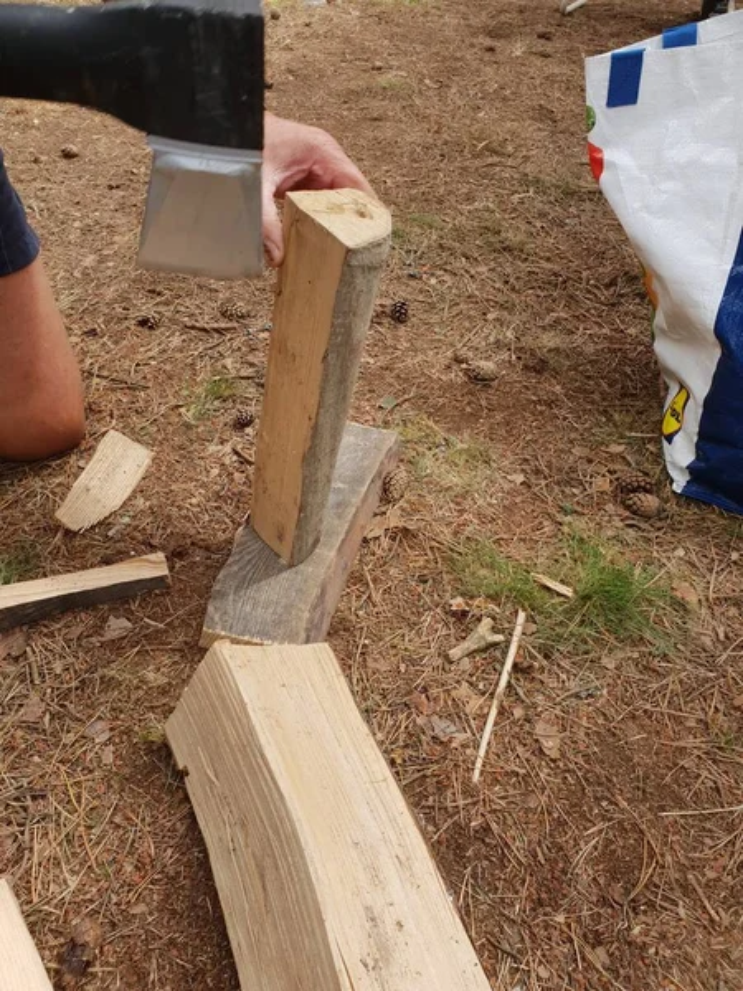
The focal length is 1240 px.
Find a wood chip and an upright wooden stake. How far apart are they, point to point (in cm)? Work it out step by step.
Wood chip: at (104, 483), depth ≈ 99.0 cm
Upright wooden stake: at (314, 359), depth ≈ 79.0 cm
Difference in the image plane ≈ 19.3 cm
Depth difference = 99.0 - 79.0 = 20.0 cm
Straight-line distance = sqrt(difference in the image plane^2 + depth difference^2) = sqrt(19.3^2 + 20.0^2) = 27.8 cm
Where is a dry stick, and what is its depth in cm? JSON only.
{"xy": [499, 692], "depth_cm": 86.7}
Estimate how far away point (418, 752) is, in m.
0.83
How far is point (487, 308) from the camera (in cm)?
123.2
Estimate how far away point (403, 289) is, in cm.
125.3
